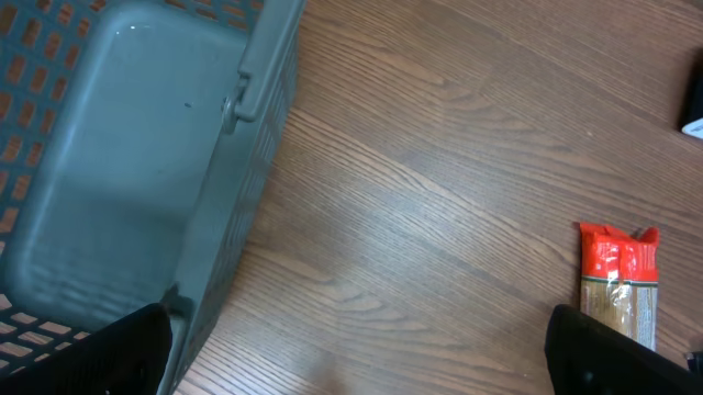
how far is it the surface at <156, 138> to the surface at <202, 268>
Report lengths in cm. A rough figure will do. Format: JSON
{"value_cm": 32}
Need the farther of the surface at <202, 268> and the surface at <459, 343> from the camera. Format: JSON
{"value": "surface at <459, 343>"}
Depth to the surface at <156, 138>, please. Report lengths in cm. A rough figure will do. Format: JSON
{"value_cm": 41}
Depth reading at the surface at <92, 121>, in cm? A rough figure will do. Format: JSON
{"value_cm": 41}
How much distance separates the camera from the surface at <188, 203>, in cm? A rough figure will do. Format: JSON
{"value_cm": 41}
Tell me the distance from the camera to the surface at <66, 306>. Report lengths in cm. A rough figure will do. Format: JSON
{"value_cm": 39}
